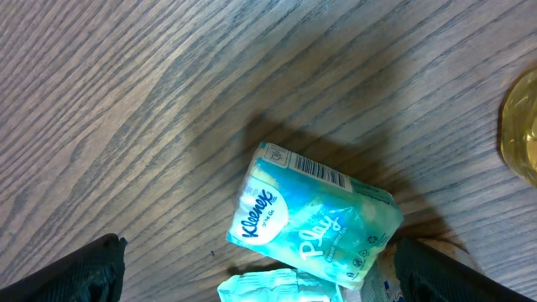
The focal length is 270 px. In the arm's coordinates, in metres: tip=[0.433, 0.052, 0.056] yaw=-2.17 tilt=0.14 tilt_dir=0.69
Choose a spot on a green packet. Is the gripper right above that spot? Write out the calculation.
Green packet: at (286, 284)
Where the gripper would land: (274, 205)
Error right in the picture: about 0.005 m
Error up in the picture: about -0.086 m
Picture right, in the arm's axes = (cos(yaw), sin(yaw)) = (cos(-2.17), sin(-2.17)) = (-0.564, -0.826)
Picture up, in the arm's axes = (-sin(yaw), cos(yaw)) = (0.826, -0.564)
Move = error right * picture right + error up * picture up = 0.005 * (-0.564, -0.826) + (-0.086) * (0.826, -0.564) = (-0.074, 0.044) m
Goal = tip + move = (0.433, 0.052) + (-0.074, 0.044) = (0.359, 0.096) m
Length of the move = sqrt((-0.074)^2 + 0.044^2) = 0.086 m
Lined up (within 0.02 m)? 0.086 >= 0.02, so no
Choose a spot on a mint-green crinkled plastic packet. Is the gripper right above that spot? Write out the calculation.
Mint-green crinkled plastic packet: at (315, 219)
Where the gripper would land: (274, 205)
Error right in the picture: about 0.018 m
Error up in the picture: about -0.005 m
Picture right, in the arm's axes = (cos(yaw), sin(yaw)) = (cos(-2.17), sin(-2.17)) = (-0.564, -0.826)
Picture up, in the arm's axes = (-sin(yaw), cos(yaw)) = (0.826, -0.564)
Move = error right * picture right + error up * picture up = 0.018 * (-0.564, -0.826) + (-0.005) * (0.826, -0.564) = (-0.014, -0.012) m
Goal = tip + move = (0.433, 0.052) + (-0.014, -0.012) = (0.419, 0.040) m
Length of the move = sqrt((-0.014)^2 + (-0.012)^2) = 0.018 m
Lined up (within 0.02 m)? 0.018 < 0.02, so yes
